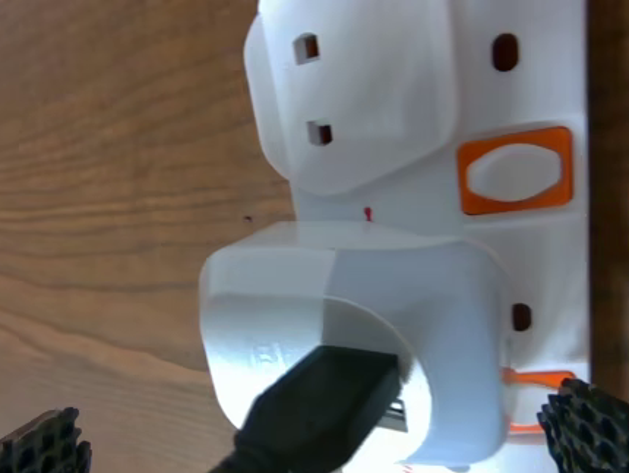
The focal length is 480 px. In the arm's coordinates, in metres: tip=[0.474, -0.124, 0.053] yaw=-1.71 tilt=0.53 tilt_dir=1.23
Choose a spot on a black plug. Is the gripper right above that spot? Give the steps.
Black plug: at (315, 416)
Spot straight below the gripper: (399, 316)
Error right in the picture ≈ 0.013 m, ignoring height (the point only appears left of the landing spot because of the viewpoint)
Error up in the picture ≈ 0.020 m, ignoring height (the point only appears below the landing spot because of the viewpoint)
Picture right, in the arm's axes = (cos(yaw), sin(yaw)) = (cos(-1.71), sin(-1.71)) = (-0.139, -0.990)
Picture up, in the arm's axes = (-sin(yaw), cos(yaw)) = (0.990, -0.139)
Move = error right × picture right + error up × picture up = 0.013 × (-0.139, -0.990) + 0.020 × (0.990, -0.139) = (0.018, -0.016) m
Goal = tip + move = (0.474, -0.124) + (0.018, -0.016) = (0.492, -0.140) m
Distance to move = √(0.018² + (-0.016)²) = 0.024 m
Lined up (within 0.02 m)? 0.024 ≥ 0.02, so no
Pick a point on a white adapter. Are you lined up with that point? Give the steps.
White adapter: at (419, 94)
Spot straight below the gripper: (399, 316)
Error right in the picture ≈ 0.010 m
Error up in the picture ≈ 0.064 m
Picture right, in the arm's axes = (cos(yaw), sin(yaw)) = (cos(-1.71), sin(-1.71)) = (-0.139, -0.990)
Picture up, in the arm's axes = (-sin(yaw), cos(yaw)) = (0.990, -0.139)
Move = error right × picture right + error up × picture up = 0.010 × (-0.139, -0.990) + 0.064 × (0.990, -0.139) = (0.062, -0.019) m
Goal = tip + move = (0.474, -0.124) + (0.062, -0.019) = (0.536, -0.143) m
Distance to move = √(0.062² + (-0.019)²) = 0.065 m
Lined up (within 0.02 m)? 0.065 ≥ 0.02, so no
